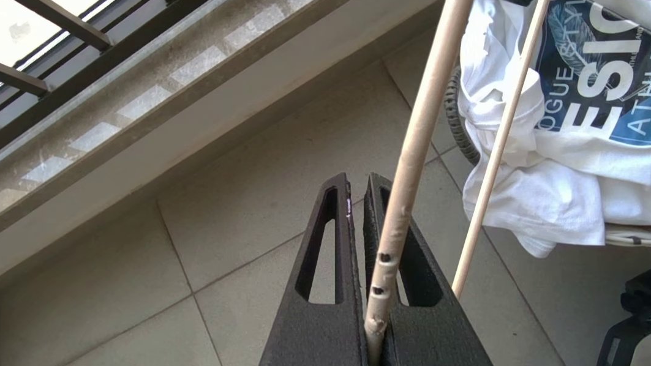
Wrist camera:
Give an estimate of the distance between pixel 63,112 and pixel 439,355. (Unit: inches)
The distance is about 31.7 inches.
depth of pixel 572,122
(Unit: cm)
I'd say 41.8 centimeters.
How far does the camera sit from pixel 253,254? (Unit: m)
That's 0.876 meters.
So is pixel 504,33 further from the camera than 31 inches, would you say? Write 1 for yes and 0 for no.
0
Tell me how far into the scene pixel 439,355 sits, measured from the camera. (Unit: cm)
Roughly 6.5 centimeters.
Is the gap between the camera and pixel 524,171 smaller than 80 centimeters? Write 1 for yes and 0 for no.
1
